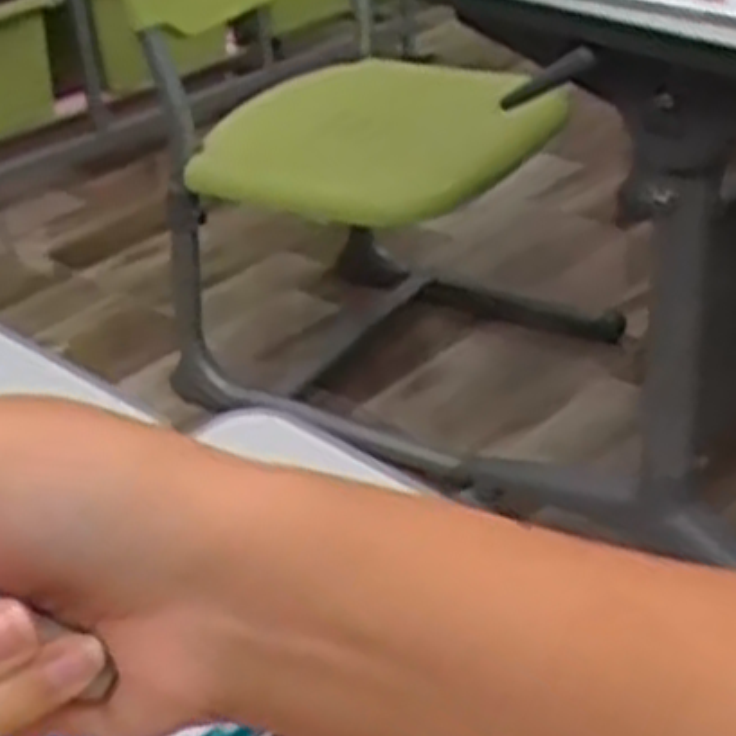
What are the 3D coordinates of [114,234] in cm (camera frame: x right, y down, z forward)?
(-39.8, -20.9, 207.4)

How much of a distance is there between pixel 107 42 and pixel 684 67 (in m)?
1.185

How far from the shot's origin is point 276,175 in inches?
57.21

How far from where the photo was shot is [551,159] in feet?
6.781

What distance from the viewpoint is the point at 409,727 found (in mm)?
273

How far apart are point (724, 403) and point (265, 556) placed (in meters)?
1.178

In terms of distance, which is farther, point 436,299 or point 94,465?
point 436,299

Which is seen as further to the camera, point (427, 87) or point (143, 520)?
point (427, 87)

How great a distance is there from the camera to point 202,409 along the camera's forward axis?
1609 millimetres

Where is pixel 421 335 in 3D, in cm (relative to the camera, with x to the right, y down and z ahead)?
(7.6, -4.5, 184.9)

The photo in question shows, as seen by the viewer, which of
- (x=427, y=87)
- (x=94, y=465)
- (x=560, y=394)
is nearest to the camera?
(x=94, y=465)

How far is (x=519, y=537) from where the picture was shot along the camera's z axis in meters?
0.281

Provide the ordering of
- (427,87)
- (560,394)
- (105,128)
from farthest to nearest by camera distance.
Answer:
(105,128)
(560,394)
(427,87)

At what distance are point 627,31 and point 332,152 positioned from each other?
598 millimetres

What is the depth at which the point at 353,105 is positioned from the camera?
4.625ft

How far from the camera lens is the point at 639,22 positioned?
87.1 cm

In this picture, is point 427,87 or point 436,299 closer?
point 427,87

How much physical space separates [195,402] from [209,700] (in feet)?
4.442

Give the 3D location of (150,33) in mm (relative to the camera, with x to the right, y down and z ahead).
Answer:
(-226, -347, 1372)

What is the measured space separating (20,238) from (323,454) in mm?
1712

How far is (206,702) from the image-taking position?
0.266 meters

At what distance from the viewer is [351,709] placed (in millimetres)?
271

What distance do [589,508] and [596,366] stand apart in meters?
0.439
